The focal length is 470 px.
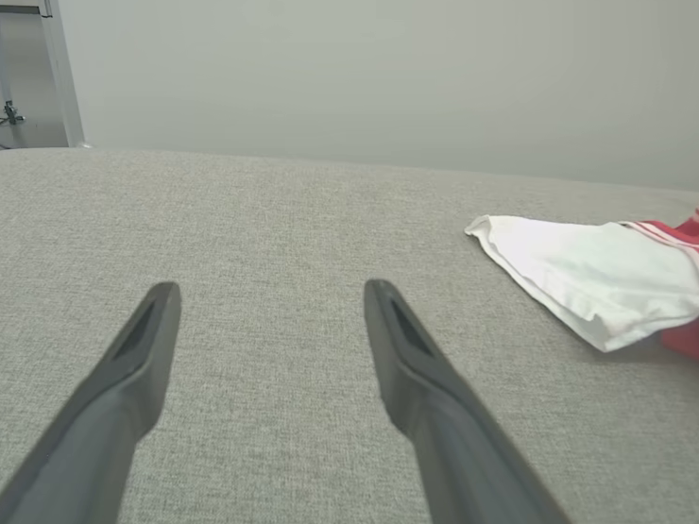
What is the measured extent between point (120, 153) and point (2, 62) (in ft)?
3.797

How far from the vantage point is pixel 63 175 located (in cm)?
32.1

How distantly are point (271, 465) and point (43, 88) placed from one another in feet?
5.404

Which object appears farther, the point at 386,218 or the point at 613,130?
the point at 613,130

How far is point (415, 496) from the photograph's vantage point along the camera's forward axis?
0.174 metres

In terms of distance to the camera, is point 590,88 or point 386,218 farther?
point 590,88

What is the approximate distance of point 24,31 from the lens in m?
1.851

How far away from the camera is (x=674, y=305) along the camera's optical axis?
24.1 centimetres

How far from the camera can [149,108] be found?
576mm

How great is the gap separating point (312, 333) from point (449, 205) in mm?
173

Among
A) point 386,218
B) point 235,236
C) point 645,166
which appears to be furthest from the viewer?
point 645,166

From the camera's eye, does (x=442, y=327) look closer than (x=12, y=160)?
Yes

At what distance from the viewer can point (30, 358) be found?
184mm

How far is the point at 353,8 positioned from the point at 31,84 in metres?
1.376

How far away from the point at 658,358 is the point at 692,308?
0.099 feet

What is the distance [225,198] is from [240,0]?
31.8cm

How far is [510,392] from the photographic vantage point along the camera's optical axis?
0.717ft

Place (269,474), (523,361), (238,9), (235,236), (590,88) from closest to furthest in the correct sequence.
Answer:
(269,474) → (523,361) → (235,236) → (238,9) → (590,88)

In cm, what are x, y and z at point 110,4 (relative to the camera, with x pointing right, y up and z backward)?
(-27.9, 30.9, -49.8)

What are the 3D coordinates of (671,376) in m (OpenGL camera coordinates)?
(0.148, -0.054, -0.244)

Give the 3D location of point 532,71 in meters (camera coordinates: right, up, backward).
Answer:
(0.203, 0.217, -0.569)

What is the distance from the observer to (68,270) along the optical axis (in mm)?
231

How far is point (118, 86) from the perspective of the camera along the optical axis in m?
0.557
